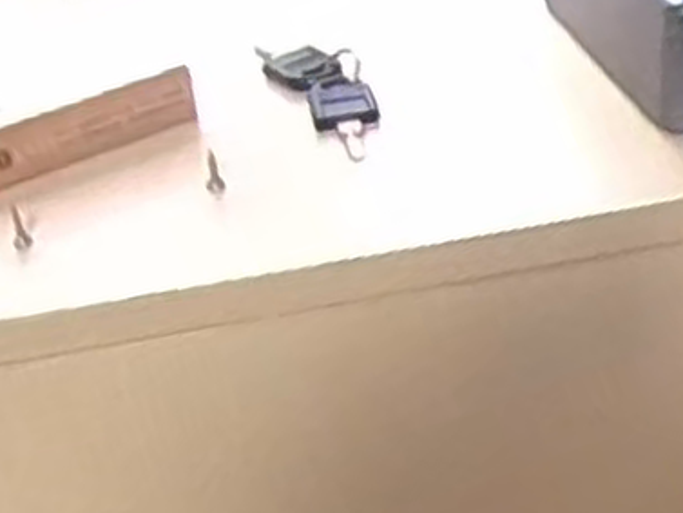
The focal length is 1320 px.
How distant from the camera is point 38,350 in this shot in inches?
16.84

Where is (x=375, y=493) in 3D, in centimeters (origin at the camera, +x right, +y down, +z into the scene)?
(1.3, 9.1, 49.9)

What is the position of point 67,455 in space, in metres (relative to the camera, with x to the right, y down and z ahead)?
(-0.094, 0.069, 0.451)

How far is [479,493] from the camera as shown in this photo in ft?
1.659

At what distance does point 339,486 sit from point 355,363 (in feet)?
0.193

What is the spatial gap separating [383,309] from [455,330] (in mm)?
29

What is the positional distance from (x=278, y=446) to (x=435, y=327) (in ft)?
0.240

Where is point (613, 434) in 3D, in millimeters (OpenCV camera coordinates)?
(103, 67, 493)

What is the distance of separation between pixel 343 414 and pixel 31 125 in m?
0.154

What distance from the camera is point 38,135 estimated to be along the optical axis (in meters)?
0.485

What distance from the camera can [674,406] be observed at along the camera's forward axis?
482 mm

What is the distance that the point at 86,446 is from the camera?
0.452 metres

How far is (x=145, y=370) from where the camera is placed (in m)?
0.438

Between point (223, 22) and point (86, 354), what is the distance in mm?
189

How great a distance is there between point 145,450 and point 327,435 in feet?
0.218

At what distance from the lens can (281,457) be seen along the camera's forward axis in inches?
18.86

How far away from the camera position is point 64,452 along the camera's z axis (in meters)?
0.450

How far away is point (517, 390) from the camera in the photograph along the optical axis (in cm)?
48.3
